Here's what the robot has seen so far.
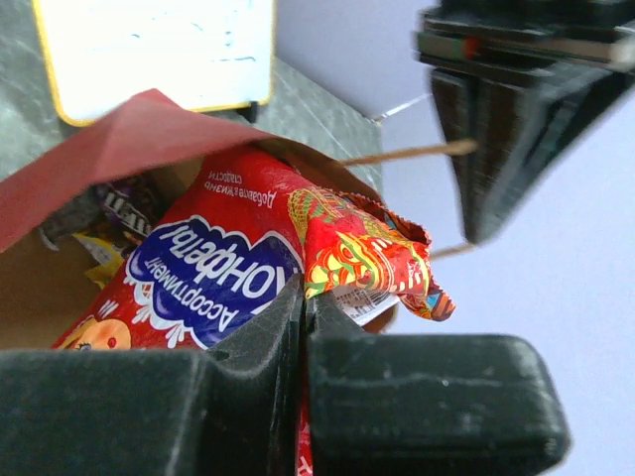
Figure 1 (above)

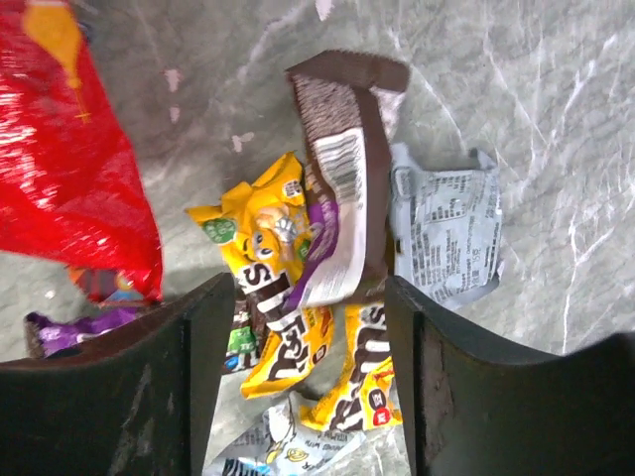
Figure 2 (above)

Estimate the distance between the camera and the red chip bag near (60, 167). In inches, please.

The picture puts the red chip bag near (60, 167) at a depth of 4.3 inches.

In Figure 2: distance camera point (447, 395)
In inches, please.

From the lens, point (447, 395) is about 3.0 inches away.

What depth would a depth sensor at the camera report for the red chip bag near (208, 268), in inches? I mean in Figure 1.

The red chip bag near (208, 268) sits 7.0 inches from the camera.

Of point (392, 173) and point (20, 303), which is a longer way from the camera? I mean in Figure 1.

Of point (392, 173) and point (20, 303), the one farther from the camera is point (392, 173).

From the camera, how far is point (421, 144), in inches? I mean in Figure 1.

Point (421, 144) has a depth from the camera of 31.4 inches.

